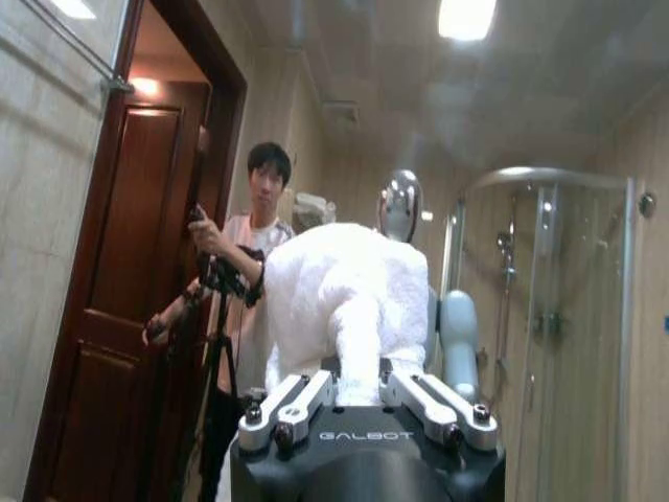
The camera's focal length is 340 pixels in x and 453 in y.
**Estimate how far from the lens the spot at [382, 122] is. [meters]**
2.533 meters

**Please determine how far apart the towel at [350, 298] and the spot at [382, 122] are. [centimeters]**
247.2 centimeters

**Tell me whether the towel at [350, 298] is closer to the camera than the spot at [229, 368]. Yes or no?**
yes

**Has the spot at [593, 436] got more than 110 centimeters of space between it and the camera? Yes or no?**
yes

